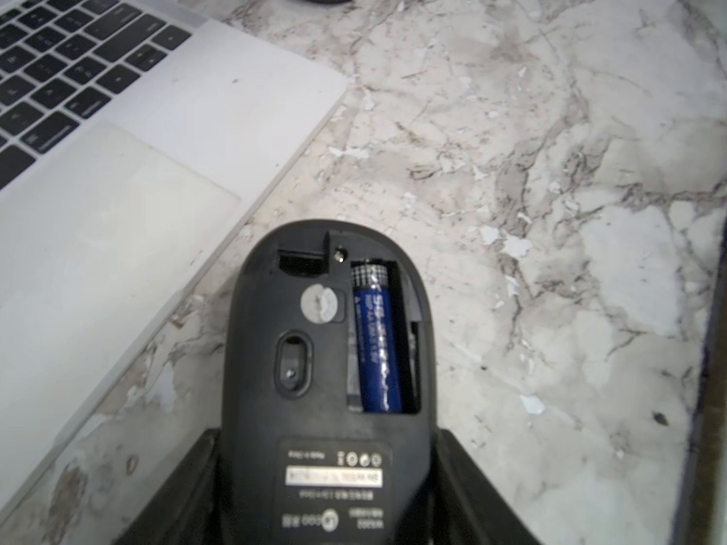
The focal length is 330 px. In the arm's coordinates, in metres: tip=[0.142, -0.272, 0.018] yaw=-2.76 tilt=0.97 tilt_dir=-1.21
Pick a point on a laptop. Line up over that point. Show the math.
Laptop: pixel (81, 129)
Where the gripper would land: (322, 444)
Error right in the picture ≈ -0.114 m
Error up in the picture ≈ 0.125 m
Picture right, in the arm's axes = (cos(yaw), sin(yaw)) = (cos(-2.76), sin(-2.76)) = (-0.928, -0.372)
Picture up, in the arm's axes = (-sin(yaw), cos(yaw)) = (0.372, -0.928)
Move = error right × picture right + error up × picture up = -0.114 × (-0.928, -0.372) + 0.125 × (0.372, -0.928) = (0.152, -0.074) m
Goal = tip + move = (0.142, -0.272) + (0.152, -0.074) = (0.294, -0.346) m
Distance to move = √(0.152² + (-0.074)²) = 0.169 m
Lined up to begin with (within 0.02 m)? 0.169 ≥ 0.02, so no
